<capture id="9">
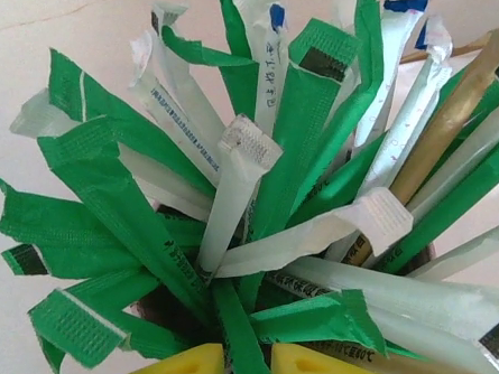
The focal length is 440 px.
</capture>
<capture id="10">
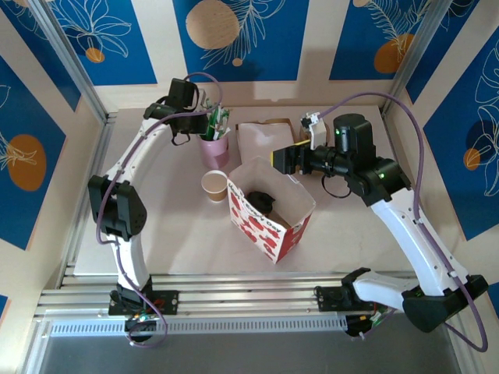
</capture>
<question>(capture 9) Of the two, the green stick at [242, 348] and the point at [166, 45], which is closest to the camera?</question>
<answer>The point at [166, 45].</answer>
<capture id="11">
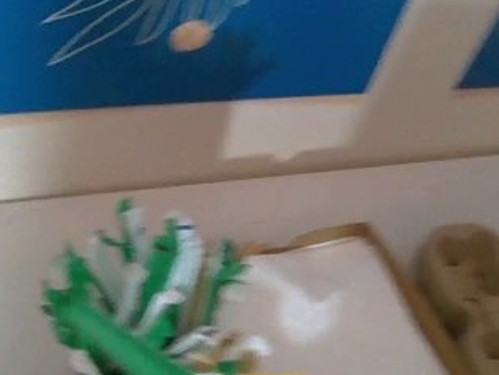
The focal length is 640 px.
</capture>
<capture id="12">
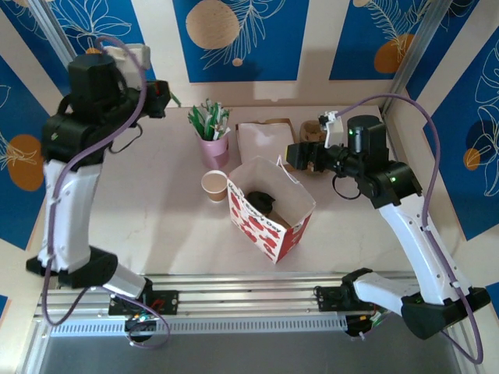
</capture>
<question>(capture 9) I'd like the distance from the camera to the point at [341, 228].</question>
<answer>10.2 centimetres.</answer>
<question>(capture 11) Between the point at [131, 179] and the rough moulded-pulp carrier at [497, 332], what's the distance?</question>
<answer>42.8 centimetres.</answer>
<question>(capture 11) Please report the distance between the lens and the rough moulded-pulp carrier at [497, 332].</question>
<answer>62.9 centimetres.</answer>
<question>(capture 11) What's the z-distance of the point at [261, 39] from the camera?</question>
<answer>62.8 centimetres.</answer>
